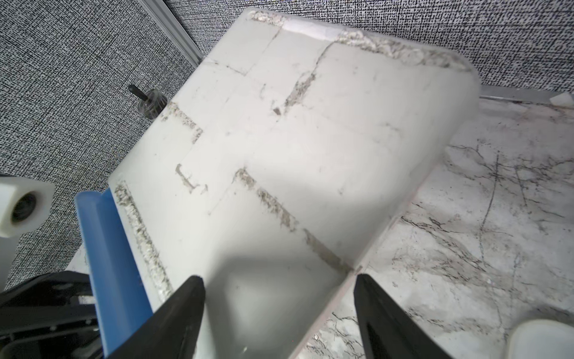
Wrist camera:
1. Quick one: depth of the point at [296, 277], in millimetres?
89 mm
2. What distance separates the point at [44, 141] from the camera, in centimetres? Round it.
47 cm
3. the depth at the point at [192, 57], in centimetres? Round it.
65 cm
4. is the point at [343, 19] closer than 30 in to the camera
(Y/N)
Y
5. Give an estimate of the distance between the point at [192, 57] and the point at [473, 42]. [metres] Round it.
0.69 m
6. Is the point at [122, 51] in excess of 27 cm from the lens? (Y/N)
Y
